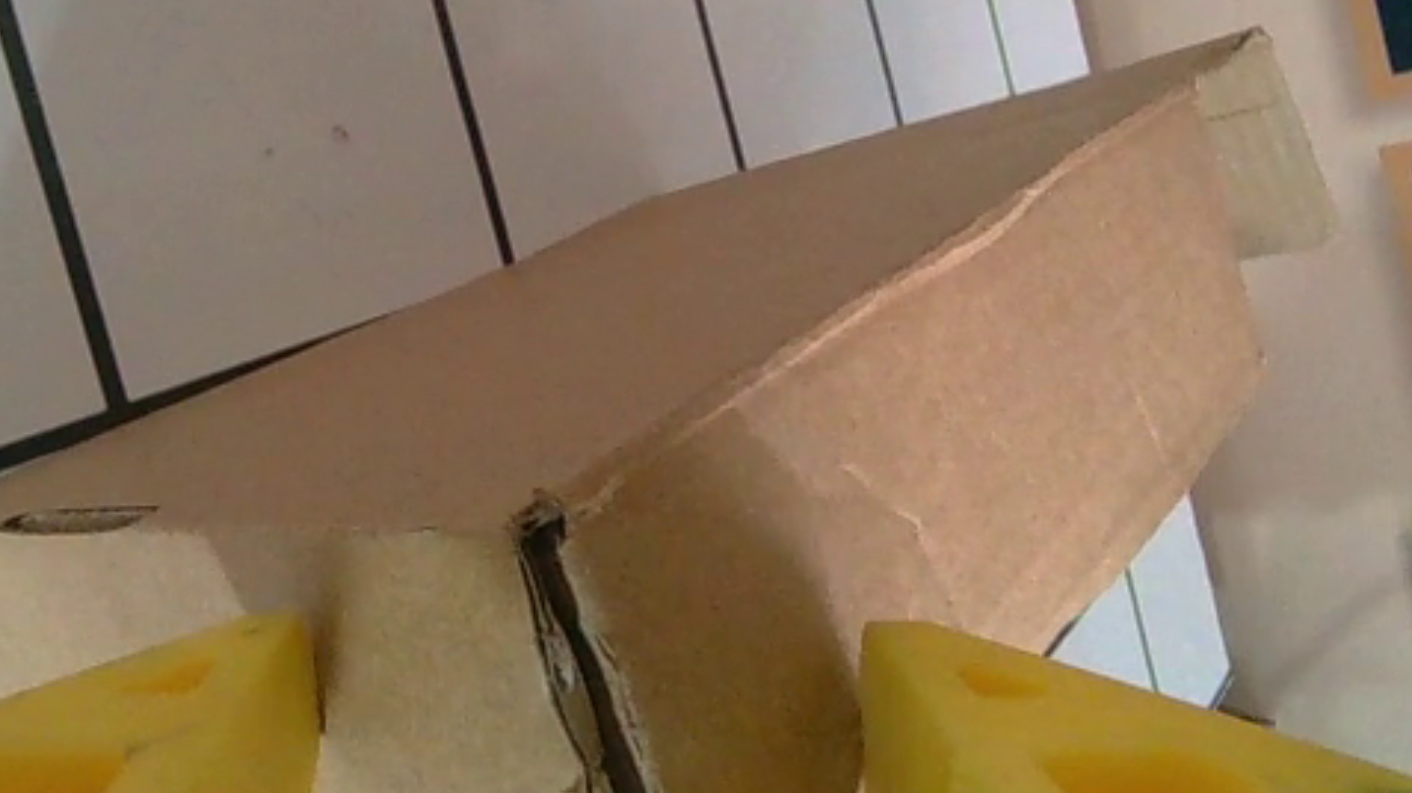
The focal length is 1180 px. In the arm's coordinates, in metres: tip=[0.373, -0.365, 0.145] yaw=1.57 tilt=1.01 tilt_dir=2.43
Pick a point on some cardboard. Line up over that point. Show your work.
Cardboard: pixel (910, 374)
Spot straight below the gripper: (577, 675)
Gap right in the image ≈ 0.027 m
Gap up in the image ≈ 0.025 m
Image right, in the arm's axes = (cos(yaw), sin(yaw)) = (cos(1.57), sin(1.57)) = (0.001, 1.000)
Image up, in the arm's axes = (-sin(yaw), cos(yaw)) = (-1.000, 0.001)
Move = gap right × image right + gap up × image up = 0.027 × (0.001, 1.000) + 0.025 × (-1.000, 0.001) = (-0.025, 0.027) m
Goal = tip + move = (0.373, -0.365) + (-0.025, 0.027) = (0.348, -0.338) m
Length of the move = √((-0.025)² + 0.027²) = 0.037 m
Already lined up (within 0.02 m)? 0.037 ≥ 0.02, so no
